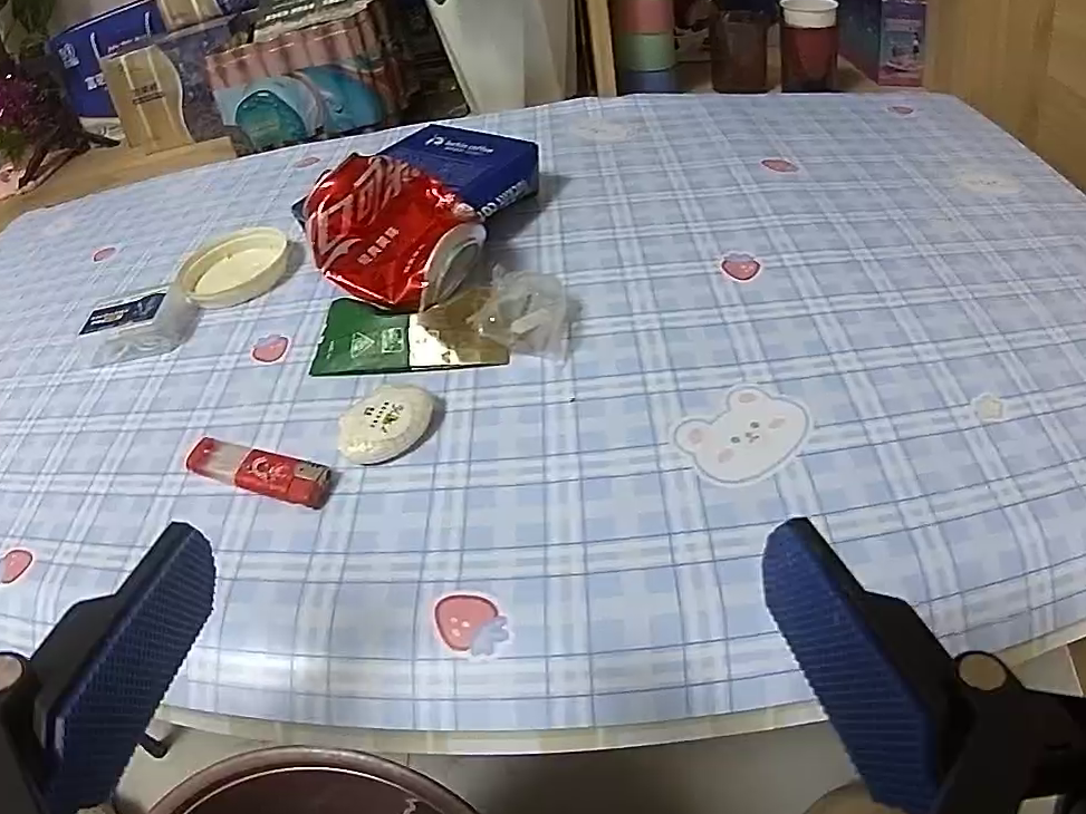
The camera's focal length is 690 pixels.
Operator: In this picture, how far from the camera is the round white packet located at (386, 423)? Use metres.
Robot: 0.329 m.
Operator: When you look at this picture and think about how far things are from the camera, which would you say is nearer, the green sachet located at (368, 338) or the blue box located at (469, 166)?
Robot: The green sachet.
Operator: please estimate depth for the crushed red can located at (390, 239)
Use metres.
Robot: 0.414 m.
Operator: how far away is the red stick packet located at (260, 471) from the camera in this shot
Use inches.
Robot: 12.6 in.
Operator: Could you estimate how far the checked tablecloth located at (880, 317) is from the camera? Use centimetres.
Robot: 35.2 cm.
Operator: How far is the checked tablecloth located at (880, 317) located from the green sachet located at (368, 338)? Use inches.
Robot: 11.6 in.
